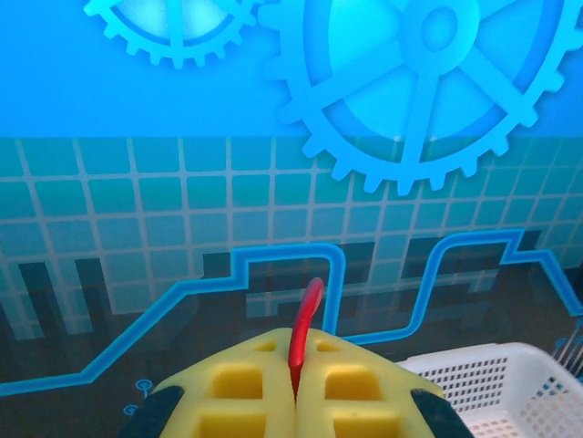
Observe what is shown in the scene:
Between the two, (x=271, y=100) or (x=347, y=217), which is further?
(x=347, y=217)

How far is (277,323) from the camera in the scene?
1.281 feet

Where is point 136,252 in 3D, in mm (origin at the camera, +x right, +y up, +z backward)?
(-138, -30, -314)

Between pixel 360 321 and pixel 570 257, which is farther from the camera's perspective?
pixel 570 257

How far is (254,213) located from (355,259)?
0.122 meters

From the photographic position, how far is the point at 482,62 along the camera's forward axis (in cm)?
30.3

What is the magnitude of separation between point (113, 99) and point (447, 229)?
1.111 feet

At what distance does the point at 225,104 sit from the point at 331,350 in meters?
0.235

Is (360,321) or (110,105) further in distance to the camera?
(360,321)

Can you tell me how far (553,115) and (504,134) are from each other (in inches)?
2.10

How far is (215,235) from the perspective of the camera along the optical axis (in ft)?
1.063

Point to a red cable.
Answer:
(305, 319)

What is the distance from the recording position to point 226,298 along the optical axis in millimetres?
360

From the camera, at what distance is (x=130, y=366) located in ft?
1.224

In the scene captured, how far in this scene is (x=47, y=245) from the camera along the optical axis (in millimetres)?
293

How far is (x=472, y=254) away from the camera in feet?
1.335

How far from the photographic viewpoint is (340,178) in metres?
0.325

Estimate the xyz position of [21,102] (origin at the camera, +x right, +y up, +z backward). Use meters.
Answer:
(-0.187, 0.080, -0.243)
